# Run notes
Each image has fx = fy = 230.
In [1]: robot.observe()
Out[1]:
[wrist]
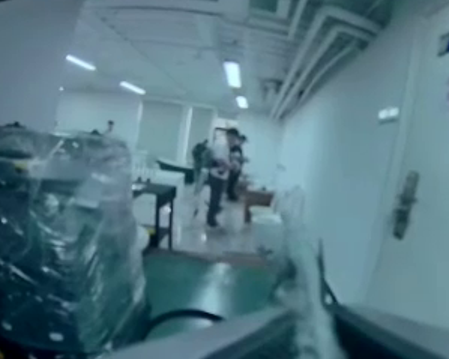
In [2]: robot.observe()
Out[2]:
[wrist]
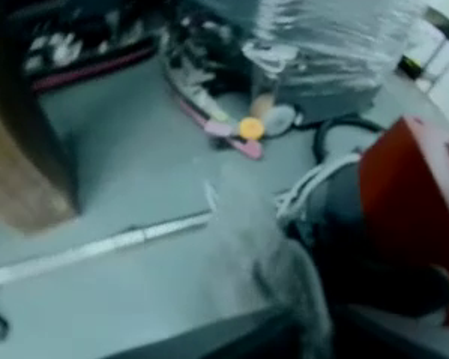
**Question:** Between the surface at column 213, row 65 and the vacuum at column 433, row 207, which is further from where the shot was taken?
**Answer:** the surface at column 213, row 65

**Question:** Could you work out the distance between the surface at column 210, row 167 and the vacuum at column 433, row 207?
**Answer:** 1.8 feet

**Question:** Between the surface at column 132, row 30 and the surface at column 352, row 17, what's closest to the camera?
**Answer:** the surface at column 352, row 17

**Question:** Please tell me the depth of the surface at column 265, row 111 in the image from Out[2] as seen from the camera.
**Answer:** 2.0 feet

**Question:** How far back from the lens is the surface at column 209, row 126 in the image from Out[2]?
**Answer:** 1.9 feet

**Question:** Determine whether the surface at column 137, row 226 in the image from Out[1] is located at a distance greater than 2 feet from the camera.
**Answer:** yes

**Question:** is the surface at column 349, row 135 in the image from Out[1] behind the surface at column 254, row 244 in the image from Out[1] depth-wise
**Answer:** no

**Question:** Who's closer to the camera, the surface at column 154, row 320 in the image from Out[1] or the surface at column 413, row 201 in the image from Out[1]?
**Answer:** the surface at column 413, row 201 in the image from Out[1]

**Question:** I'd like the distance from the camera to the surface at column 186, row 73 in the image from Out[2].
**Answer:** 2.3 feet

